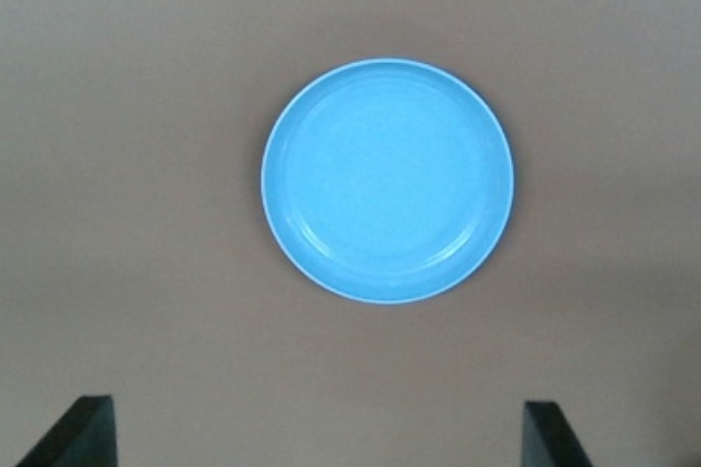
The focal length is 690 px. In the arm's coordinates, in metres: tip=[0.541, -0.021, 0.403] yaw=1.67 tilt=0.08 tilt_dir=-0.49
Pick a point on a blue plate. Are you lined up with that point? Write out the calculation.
Blue plate: pixel (388, 167)
Spot straight below the gripper: (373, 150)
Error right in the image ≈ 0.013 m
Error up in the image ≈ -0.013 m
Image right, in the arm's axes = (cos(yaw), sin(yaw)) = (cos(1.67), sin(1.67)) = (-0.099, 0.995)
Image up, in the arm's axes = (-sin(yaw), cos(yaw)) = (-0.995, -0.099)
Move = error right × image right + error up × image up = 0.013 × (-0.099, 0.995) + (-0.013) × (-0.995, -0.099) = (0.012, 0.014) m
Goal = tip + move = (0.541, -0.021) + (0.012, 0.014) = (0.553, -0.007) m
Length of the move = √(0.012² + 0.014²) = 0.018 m
Lined up (within 0.02 m)? 0.018 < 0.02, so yes
